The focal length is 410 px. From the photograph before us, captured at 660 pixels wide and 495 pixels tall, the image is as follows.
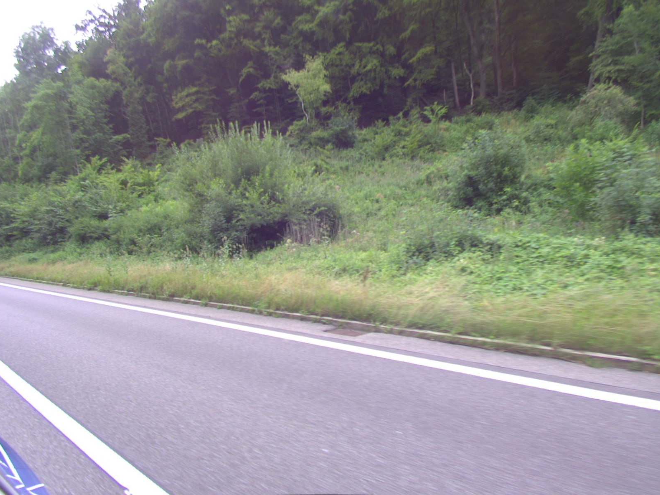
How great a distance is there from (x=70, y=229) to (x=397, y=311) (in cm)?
3180

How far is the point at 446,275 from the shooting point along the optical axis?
9.88 meters

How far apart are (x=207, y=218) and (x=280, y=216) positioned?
4.07 m

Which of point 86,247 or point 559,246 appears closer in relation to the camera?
point 559,246

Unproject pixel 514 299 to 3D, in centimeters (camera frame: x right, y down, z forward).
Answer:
(319, 87, 712)

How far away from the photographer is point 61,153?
163 feet

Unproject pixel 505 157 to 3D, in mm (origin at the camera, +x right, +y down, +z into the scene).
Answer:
(10335, -5168, 24309)

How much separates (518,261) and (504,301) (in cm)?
314

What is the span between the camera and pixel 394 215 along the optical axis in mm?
26602

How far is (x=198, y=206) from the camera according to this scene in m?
24.0

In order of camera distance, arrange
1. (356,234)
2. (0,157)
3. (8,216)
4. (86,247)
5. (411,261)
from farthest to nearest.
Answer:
1. (0,157)
2. (8,216)
3. (86,247)
4. (356,234)
5. (411,261)

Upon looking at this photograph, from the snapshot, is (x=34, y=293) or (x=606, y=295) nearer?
(x=606, y=295)

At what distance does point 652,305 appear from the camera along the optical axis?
5837mm

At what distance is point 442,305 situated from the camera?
7.48 meters

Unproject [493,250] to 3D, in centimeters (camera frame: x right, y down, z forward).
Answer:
(453, 8, 1138)

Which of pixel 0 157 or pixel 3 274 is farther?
pixel 0 157

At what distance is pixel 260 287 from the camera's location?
10.9 meters

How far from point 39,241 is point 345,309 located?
33.3 meters

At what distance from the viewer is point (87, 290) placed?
1742 cm

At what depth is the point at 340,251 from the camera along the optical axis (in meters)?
16.5

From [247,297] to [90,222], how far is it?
25547mm

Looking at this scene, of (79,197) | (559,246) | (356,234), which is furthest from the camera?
(79,197)

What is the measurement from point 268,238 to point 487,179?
1352cm
